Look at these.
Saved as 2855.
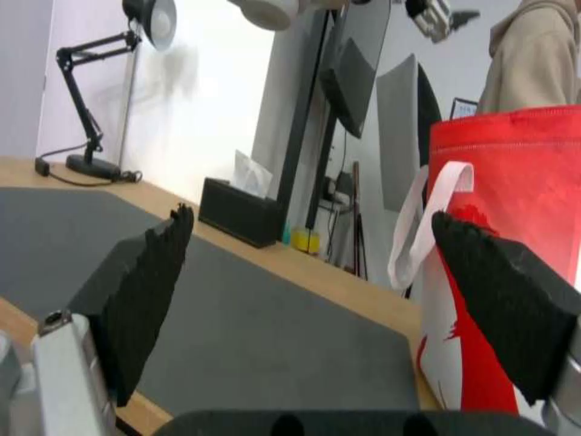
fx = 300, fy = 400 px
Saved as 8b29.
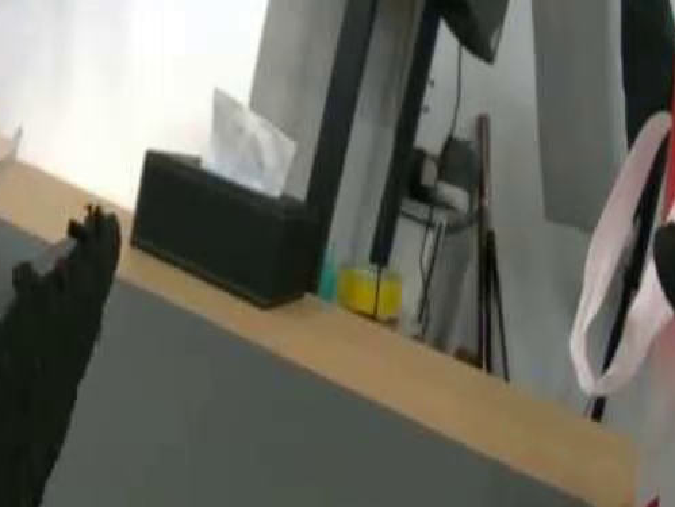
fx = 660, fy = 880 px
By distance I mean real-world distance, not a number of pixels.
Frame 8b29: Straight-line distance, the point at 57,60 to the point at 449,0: 26.6 inches.
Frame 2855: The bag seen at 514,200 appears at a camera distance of 10.0 inches.
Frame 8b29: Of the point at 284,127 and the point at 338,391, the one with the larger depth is the point at 284,127.
